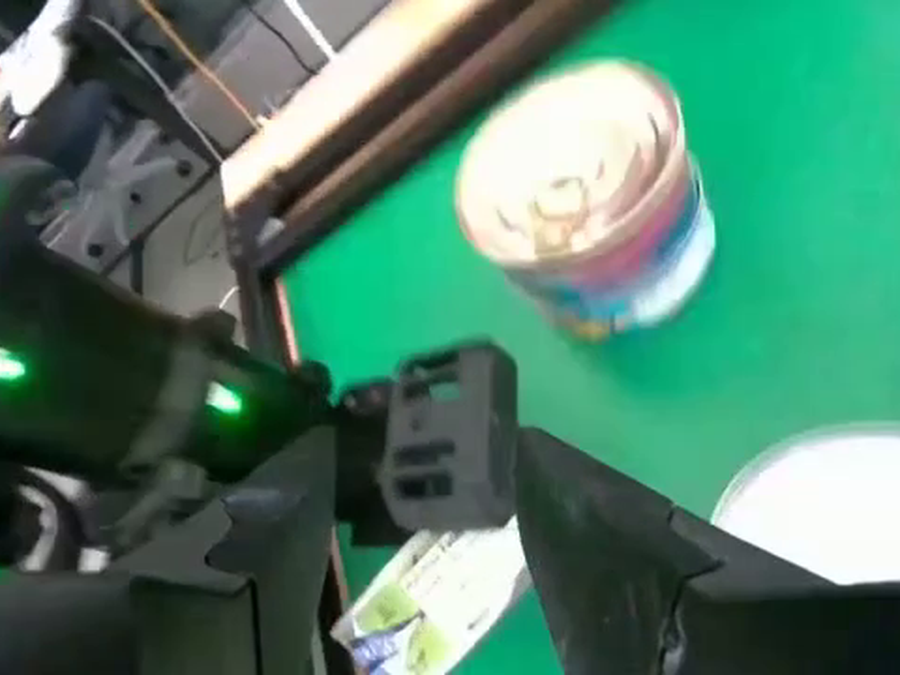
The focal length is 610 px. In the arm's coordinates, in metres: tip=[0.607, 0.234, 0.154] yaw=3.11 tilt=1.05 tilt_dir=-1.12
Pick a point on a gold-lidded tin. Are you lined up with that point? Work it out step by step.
Gold-lidded tin: pixel (584, 212)
Where the gripper would land if lowered straight down: (683, 568)
Gap right in the image ≈ 0.014 m, ignoring height (the point only appears left of the landing spot because of the viewpoint)
Gap up in the image ≈ 0.109 m
Image right, in the arm's axes = (cos(yaw), sin(yaw)) = (cos(3.11), sin(3.11)) = (-1.000, 0.032)
Image up, in the arm's axes = (-sin(yaw), cos(yaw)) = (-0.032, -1.000)
Move = gap right * image right + gap up * image up = 0.014 * (-1.000, 0.032) + 0.109 * (-0.032, -1.000) = (-0.017, -0.109) m
Goal = tip + move = (0.607, 0.234) + (-0.017, -0.109) = (0.590, 0.125) m
Length of the move = sqrt((-0.017)^2 + (-0.109)^2) = 0.110 m
Lined up (within 0.02 m)? 0.110 >= 0.02, so no
